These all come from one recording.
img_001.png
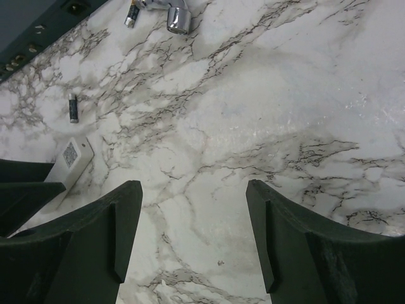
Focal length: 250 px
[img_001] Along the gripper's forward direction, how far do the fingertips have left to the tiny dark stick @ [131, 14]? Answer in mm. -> approx. 223 millimetres
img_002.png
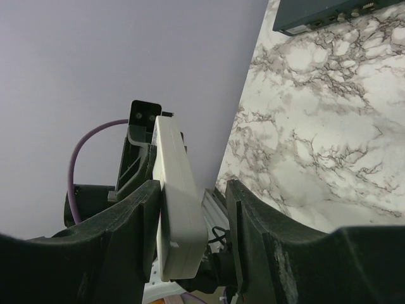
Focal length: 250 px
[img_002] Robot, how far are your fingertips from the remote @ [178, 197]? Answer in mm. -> approx. 15 millimetres
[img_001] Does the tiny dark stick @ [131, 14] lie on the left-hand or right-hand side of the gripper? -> left
